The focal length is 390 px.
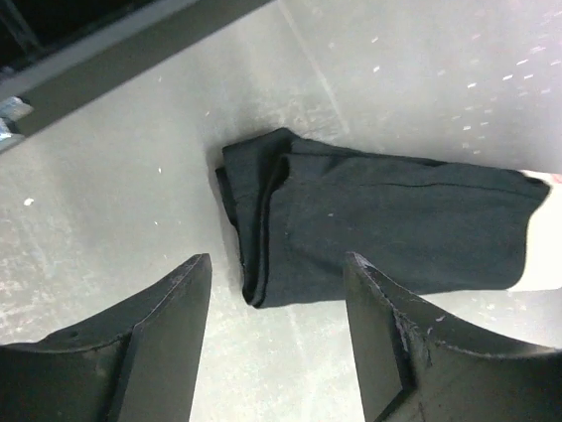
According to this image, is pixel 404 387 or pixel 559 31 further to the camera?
pixel 559 31

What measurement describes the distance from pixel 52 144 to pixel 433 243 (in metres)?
0.215

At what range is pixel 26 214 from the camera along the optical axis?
18.4 centimetres

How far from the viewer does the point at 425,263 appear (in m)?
0.237

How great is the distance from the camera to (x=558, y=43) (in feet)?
0.898

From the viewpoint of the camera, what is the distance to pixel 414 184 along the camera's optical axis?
0.223 metres

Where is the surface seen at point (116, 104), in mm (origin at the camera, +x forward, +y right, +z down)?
(190, -81, -53)

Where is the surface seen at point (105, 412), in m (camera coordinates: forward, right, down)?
(0.062, -0.029, 0.033)

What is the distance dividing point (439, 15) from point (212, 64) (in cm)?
14.6

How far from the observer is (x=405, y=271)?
0.769 ft

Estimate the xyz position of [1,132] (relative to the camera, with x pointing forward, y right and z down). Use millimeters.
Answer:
(115, -85, -24)

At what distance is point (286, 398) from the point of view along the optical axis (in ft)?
0.807

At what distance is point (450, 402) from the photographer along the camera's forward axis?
0.058 meters

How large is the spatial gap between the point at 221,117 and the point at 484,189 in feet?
0.540

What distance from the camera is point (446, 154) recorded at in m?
0.257

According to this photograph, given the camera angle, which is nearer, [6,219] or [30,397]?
[30,397]

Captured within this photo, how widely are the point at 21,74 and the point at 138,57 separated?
52 mm

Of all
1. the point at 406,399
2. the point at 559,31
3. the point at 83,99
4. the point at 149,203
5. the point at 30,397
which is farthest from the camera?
the point at 559,31

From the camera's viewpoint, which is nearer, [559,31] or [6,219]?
[6,219]

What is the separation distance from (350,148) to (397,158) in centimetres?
2.9

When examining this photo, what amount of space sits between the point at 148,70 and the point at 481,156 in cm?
21.9

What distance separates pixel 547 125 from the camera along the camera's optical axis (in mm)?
282

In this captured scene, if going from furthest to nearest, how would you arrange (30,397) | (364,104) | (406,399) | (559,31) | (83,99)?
(559,31) → (364,104) → (83,99) → (406,399) → (30,397)
